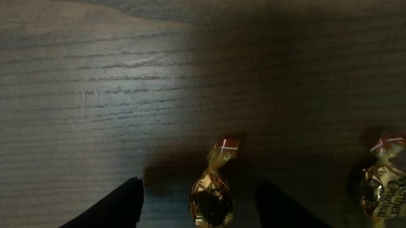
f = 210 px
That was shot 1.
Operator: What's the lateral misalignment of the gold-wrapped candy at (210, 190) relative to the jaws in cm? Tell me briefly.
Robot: For the gold-wrapped candy at (210, 190): 0.4 centimeters to the right.
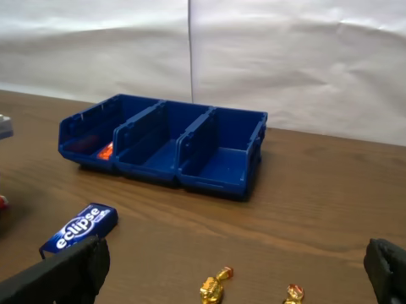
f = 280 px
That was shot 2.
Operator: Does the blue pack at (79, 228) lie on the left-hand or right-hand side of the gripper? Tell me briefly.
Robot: Should be left.
